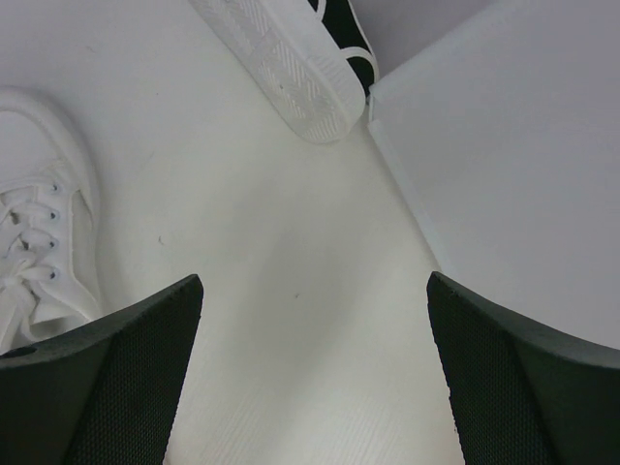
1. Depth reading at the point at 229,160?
Roughly 34.1 centimetres.
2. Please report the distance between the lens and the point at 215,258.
Looks like 33.2 centimetres.
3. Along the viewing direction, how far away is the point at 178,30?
It's roughly 33.0 centimetres from the lens.
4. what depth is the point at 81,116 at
The depth is 29.8 centimetres.
